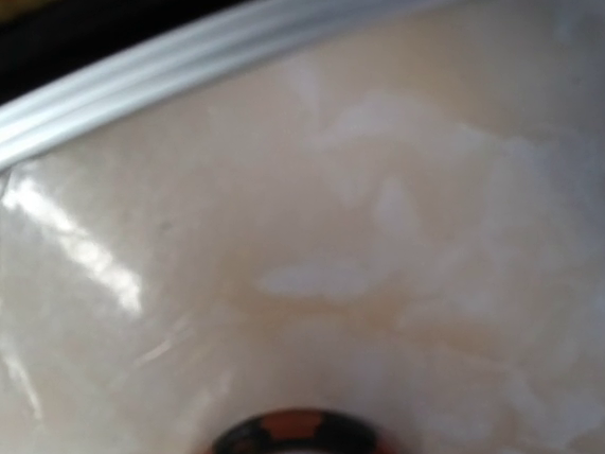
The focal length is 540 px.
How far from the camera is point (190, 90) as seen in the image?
0.075 m

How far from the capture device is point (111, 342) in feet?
0.280

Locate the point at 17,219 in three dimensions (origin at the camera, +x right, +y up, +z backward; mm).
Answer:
(-45, 1, -79)

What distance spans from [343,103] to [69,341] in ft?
0.193

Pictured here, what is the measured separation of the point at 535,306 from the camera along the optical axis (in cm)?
8.6

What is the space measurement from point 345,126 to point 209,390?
0.160 ft

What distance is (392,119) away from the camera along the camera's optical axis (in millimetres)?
77

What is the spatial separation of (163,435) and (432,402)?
0.048 meters

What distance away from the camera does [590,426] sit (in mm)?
94

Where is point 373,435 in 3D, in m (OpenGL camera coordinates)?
(0.013, -0.037, -0.091)

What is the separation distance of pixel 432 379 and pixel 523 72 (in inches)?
2.04

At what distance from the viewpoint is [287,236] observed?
0.081 metres

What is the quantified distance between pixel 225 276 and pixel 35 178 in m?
0.033

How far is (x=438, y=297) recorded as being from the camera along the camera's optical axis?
8.5 centimetres

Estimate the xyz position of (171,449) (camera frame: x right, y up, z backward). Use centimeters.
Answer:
(-2.4, -4.0, -9.2)

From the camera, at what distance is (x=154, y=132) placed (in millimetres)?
76

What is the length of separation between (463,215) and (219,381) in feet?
0.157

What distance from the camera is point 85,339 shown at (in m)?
0.085
